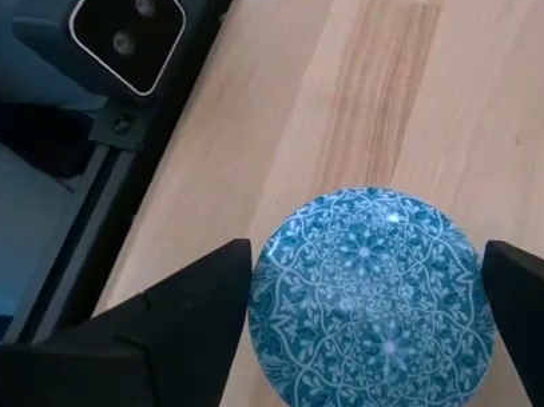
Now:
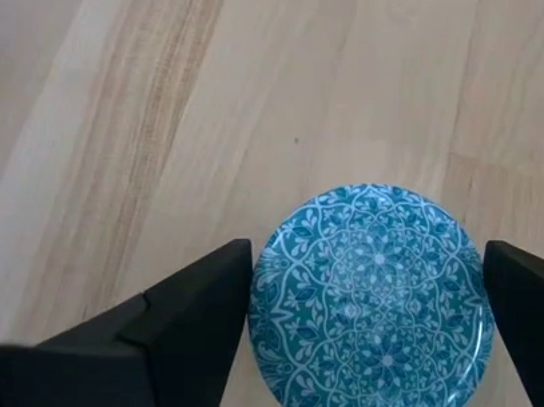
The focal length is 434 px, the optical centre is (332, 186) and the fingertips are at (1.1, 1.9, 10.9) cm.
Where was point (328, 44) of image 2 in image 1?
[541, 51]
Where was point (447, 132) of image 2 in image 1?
out of view
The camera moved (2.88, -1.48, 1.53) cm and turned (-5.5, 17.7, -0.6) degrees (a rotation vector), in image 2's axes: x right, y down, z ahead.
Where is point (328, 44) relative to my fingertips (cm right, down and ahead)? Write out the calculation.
Match in image 1: (541, 51)
Lens distortion: small
Corrected for the turn = (541, 51) rotated by (5.5, -17.7, 0.6) degrees = (399, 20)
Disparity in x = 399 − 328 = 71 px
Pixels from centre = 399 − 332 = 67 px
Depth = (focal length × move right − pixels from centre × move ahead) ÷ disparity = (434 × 2.88 − 67 × 1.53) ÷ 71 = (1249.92 − 102.51) ÷ 71 = 1147.41 ÷ 71 = 16.2 cm
Right of the camera = (x − centre x) × depth ÷ focal length = (328 − 332) × 16.2 ÷ 434 = -0.1 cm
Down from the camera = (y − centre y) × depth ÷ focal length = (44 − 186) × 16.2 ÷ 434 = -5.3 cm
From the fingertips = (right, down, depth) − fingertips = (-0.1, -5.3, 16.2) − (1.1, 1.9, 10.9) = (-1.2, -7.2, 5.3) cm
Is that point where the fingertips would close? no
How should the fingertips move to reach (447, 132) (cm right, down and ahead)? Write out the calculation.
Match in image 1: out of view, so can't triangulate
Estimated depth ≈ 15.8 cm
Right of the camera = (x − centre x) × depth ÷ focal length = (447 − 332) × 15.8 ÷ 434 = 4.2 cm
Down from the camera = (y − centre y) × depth ÷ focal length = (132 − 186) × 15.8 ÷ 434 = -2.0 cm
From the fingertips = (right, down, depth) − fingertips = (4.2, -2.0, 15.8) − (1.1, 1.9, 10.9) = (3.1, -3.9, 4.9) cm
Is that point where the fingertips would close? no
